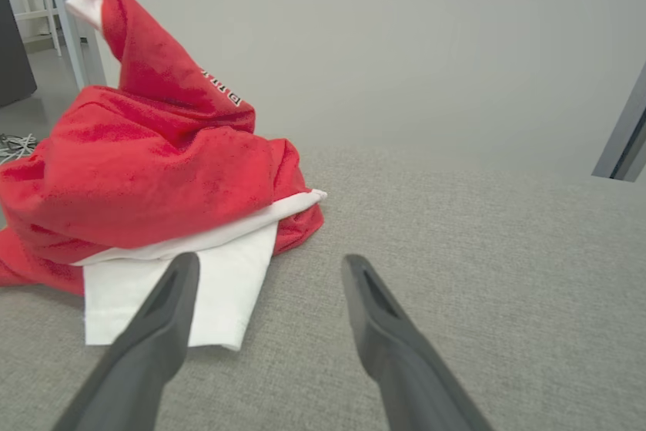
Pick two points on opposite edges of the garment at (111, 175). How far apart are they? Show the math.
Actual span ≈ 19.1 cm
Edge pixels: (9, 285), (207, 73)
Apparent span = √((207 - 9)² + (285 - 73)²) = 290 px
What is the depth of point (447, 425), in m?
0.062
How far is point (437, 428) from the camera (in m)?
0.062
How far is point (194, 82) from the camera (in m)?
0.218
